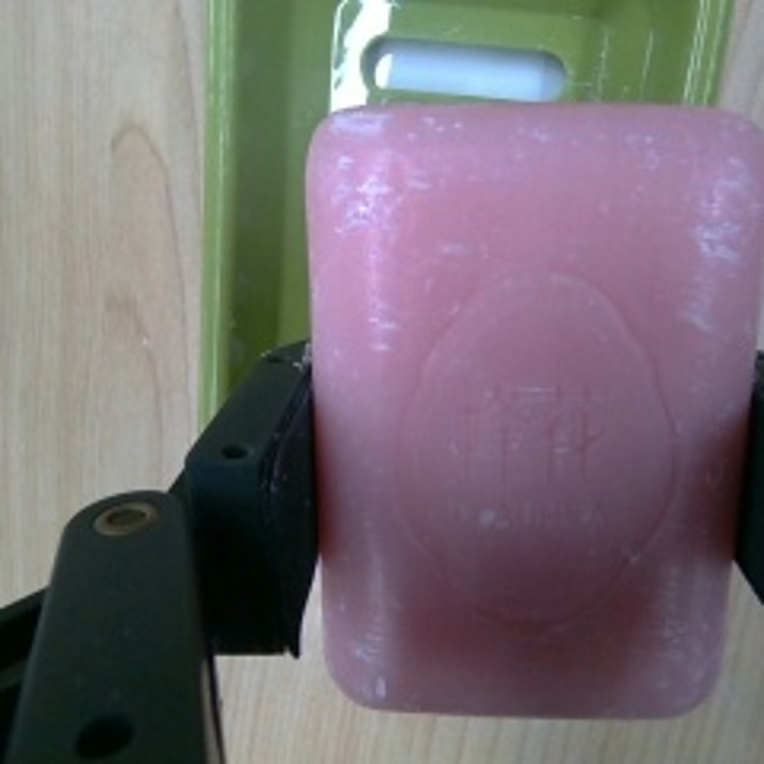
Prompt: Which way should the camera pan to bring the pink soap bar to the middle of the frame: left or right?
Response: right

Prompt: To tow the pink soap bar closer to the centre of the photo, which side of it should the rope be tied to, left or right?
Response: left

